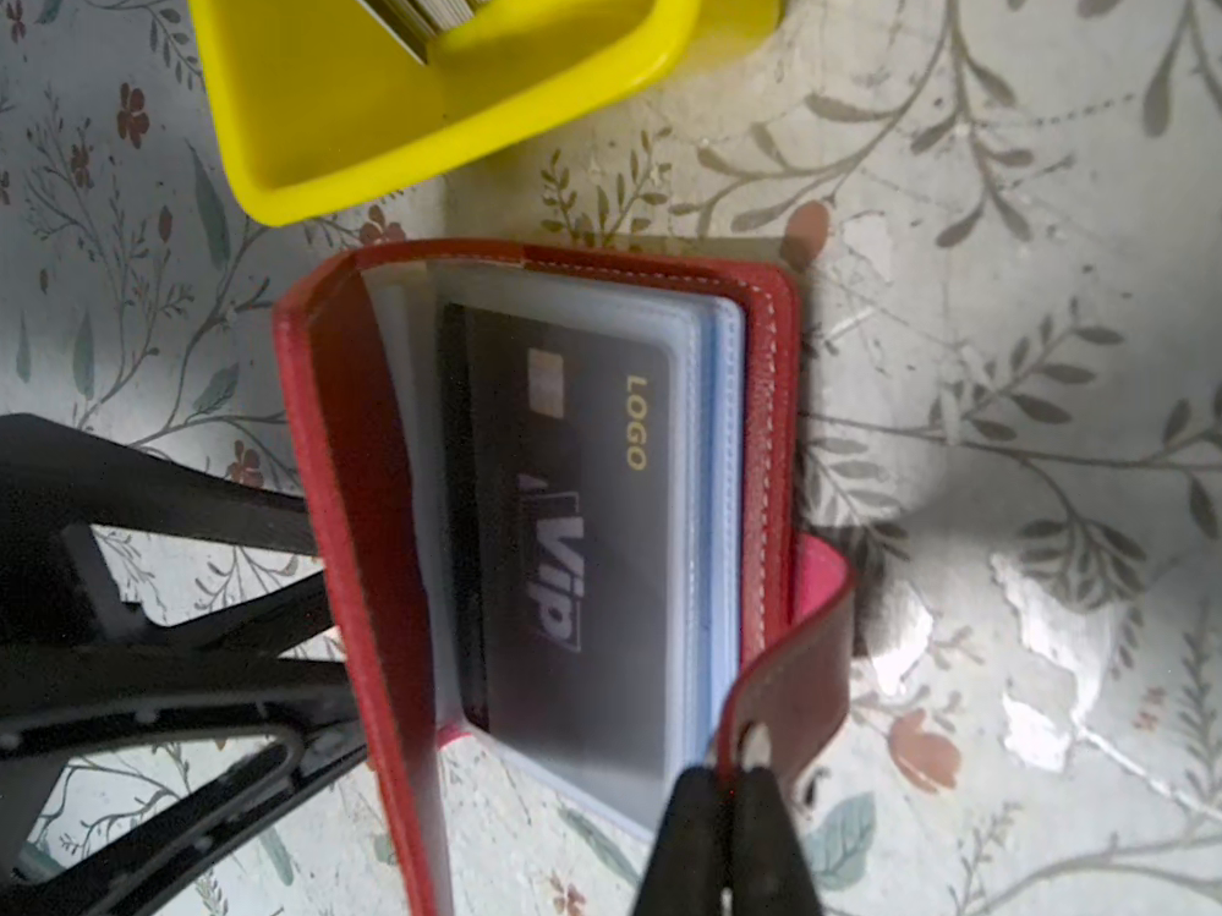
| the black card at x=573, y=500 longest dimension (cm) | 8.2 |
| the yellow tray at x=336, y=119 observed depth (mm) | 144 |
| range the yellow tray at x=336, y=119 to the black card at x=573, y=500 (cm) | 7.5 |
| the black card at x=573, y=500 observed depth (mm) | 141 |
